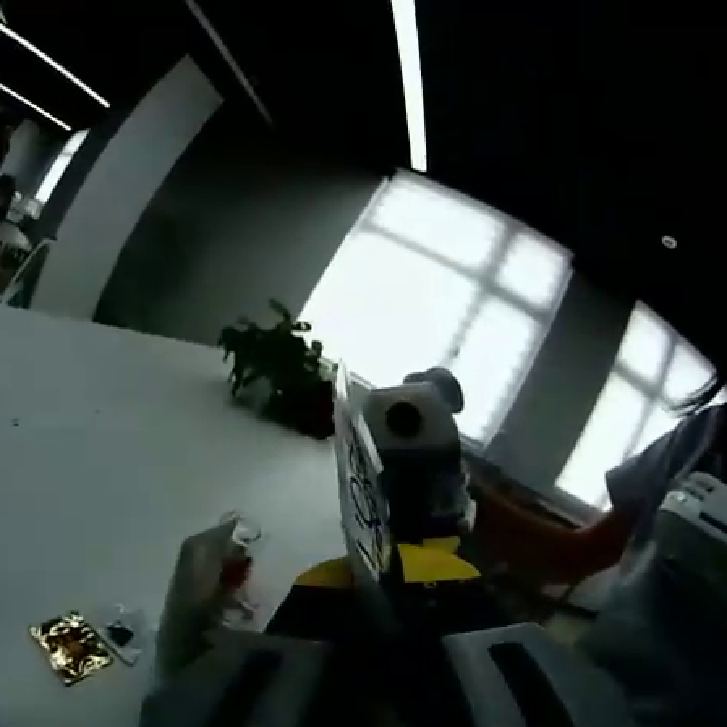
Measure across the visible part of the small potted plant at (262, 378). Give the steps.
Physical size: about 32.3 cm
Endpoints: (229, 388), (322, 362)
Size in the image = sqrt((322 - 229)^2 + (388 - 362)^2) = 97 px
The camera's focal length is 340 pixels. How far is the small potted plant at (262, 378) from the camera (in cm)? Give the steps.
Distance = focal length * physical size / size in the image = 340 * 32.3 / 97 = 113.2 cm
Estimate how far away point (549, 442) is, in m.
2.413
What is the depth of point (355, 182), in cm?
255.5
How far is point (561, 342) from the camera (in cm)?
239.3
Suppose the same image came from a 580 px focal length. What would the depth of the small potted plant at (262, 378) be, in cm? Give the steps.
Distance = focal length * physical size / size in the image = 580 * 32.3 / 97 = 193.1 cm
